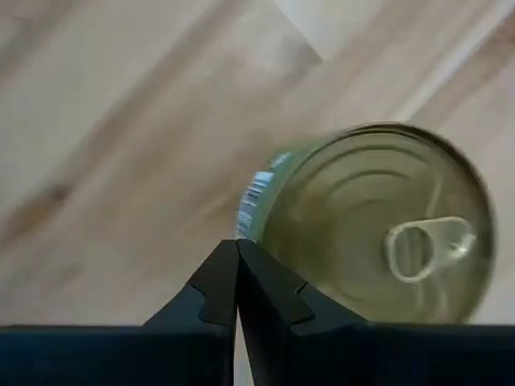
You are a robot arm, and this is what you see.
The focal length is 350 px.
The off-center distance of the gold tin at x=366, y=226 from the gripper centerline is 39mm to the right.
